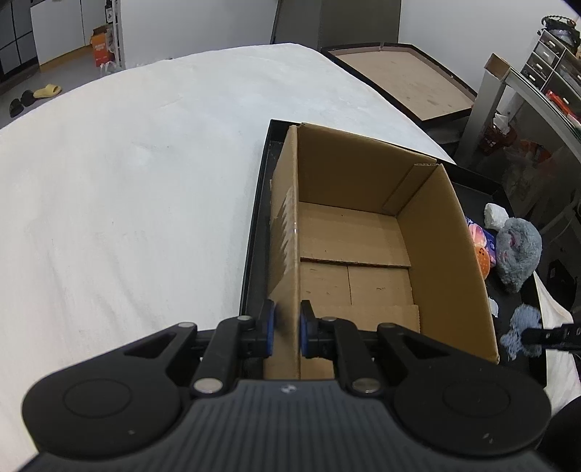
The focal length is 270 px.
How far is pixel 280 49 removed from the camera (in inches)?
21.94

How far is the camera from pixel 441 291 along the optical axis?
210 millimetres

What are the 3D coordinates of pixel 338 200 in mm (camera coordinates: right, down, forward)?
(54, -42, 274)

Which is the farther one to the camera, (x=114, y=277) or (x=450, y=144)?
(x=450, y=144)

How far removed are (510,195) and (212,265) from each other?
30.82 inches

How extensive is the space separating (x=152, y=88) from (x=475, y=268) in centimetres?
55.3

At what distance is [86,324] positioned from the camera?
18.6 cm

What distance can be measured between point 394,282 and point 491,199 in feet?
1.045

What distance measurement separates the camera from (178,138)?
1.092 ft

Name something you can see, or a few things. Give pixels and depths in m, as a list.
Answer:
- empty open cardboard box [356, 240]: 0.265 m
- black tray [254, 232]: 0.251 m
- wooden-topped table [403, 76]: 0.604 m

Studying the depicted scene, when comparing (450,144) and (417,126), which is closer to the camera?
(417,126)

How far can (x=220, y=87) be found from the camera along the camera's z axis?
0.422m

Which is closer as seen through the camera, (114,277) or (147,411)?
(147,411)

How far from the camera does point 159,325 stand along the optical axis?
0.671 ft

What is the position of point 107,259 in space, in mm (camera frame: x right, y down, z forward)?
(-177, 18, 225)

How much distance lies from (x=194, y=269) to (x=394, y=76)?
703 mm

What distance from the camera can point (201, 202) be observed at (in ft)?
0.922

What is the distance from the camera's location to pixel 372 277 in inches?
9.89
